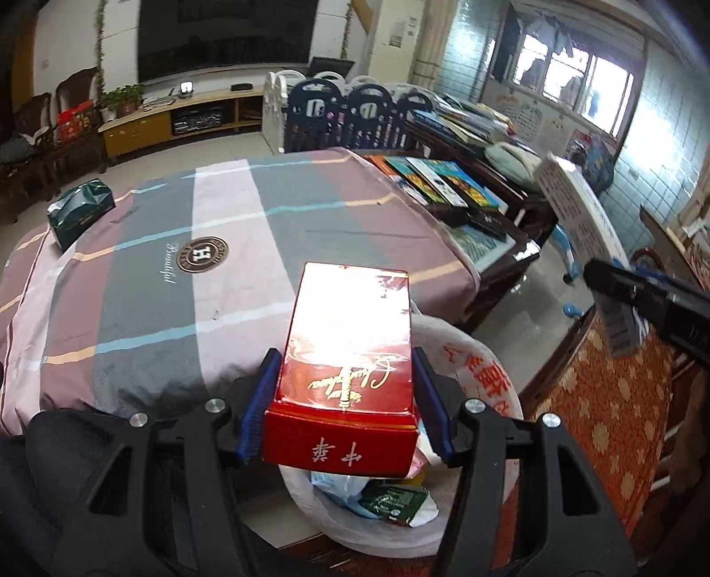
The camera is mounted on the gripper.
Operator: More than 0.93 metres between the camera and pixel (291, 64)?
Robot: yes
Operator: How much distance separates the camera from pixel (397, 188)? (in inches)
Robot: Maybe 21.8 inches.
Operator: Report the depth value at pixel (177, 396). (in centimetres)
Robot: 23.6 centimetres or so.
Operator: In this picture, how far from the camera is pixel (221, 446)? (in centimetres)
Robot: Somewhere near 6.1 centimetres.
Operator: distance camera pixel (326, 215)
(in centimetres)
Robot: Close to 47.5 centimetres.
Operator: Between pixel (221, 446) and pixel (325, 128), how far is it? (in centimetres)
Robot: It comes to 181.7 centimetres.
